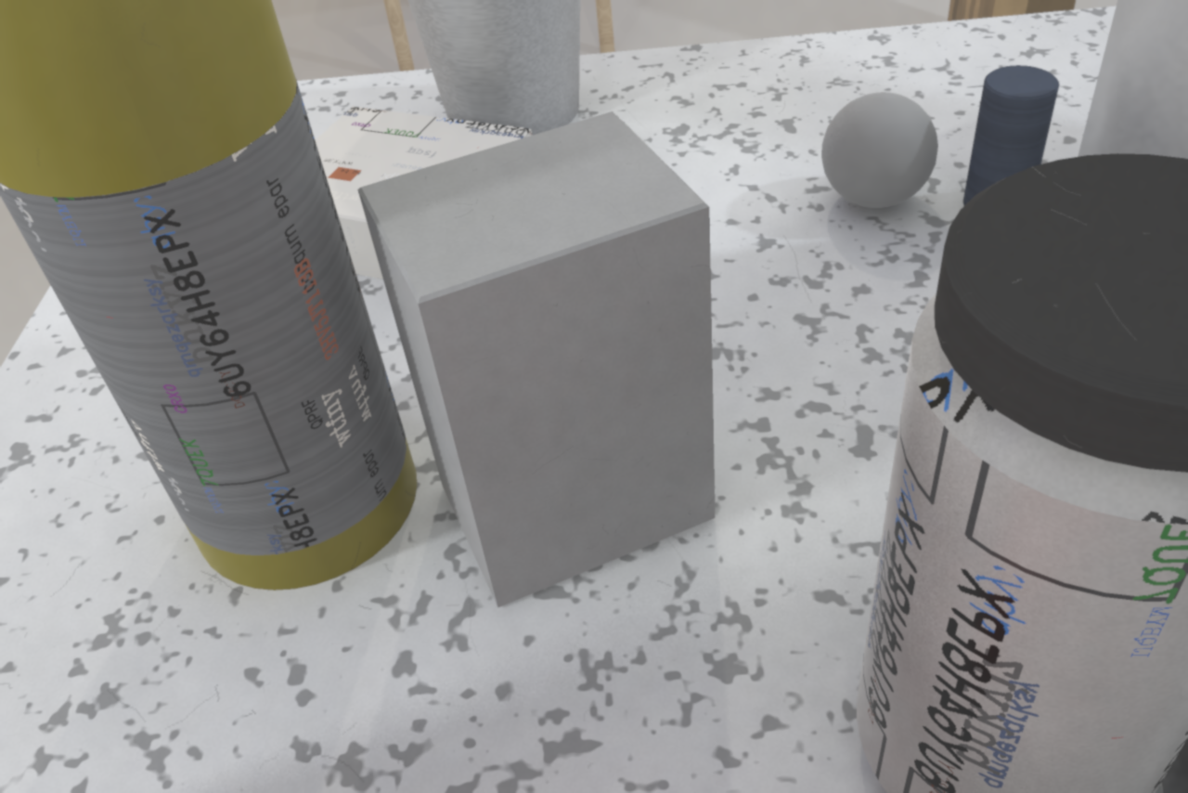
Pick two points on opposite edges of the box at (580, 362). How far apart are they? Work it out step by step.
Real span ≈ 10.8 cm
Edges: (515, 140), (635, 550)
Span in the image = √((635 − 515)² + (550 − 140)²) = 427 px
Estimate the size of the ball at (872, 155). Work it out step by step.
Real span ≈ 3.9 cm
Edges: (837, 191), (921, 107)
Span in the image = √((921 − 837)² + (191 − 107)²) = 119 px
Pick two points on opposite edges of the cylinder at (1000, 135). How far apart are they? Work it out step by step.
Real span ≈ 2.2 cm
Edges: (976, 131), (1045, 143)
Span in the image = √((1045 − 976)² + (143 − 131)²) = 70 px
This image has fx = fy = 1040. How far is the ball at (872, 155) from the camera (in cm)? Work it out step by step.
Depth = focal length × real span ÷ span in the image = 1040 × 3.9 ÷ 119 = 34.1 cm
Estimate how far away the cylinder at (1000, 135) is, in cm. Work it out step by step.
Depth = focal length × real span ÷ span in the image = 1040 × 2.2 ÷ 70 = 32.7 cm
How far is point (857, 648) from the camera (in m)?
0.247
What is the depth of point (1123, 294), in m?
0.134
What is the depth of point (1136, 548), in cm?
13.6
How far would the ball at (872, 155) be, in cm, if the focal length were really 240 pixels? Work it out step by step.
Depth = focal length × real span ÷ span in the image = 240 × 3.9 ÷ 119 = 7.9 cm
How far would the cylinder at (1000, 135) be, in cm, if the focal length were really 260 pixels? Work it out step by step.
Depth = focal length × real span ÷ span in the image = 260 × 2.2 ÷ 70 = 8.2 cm
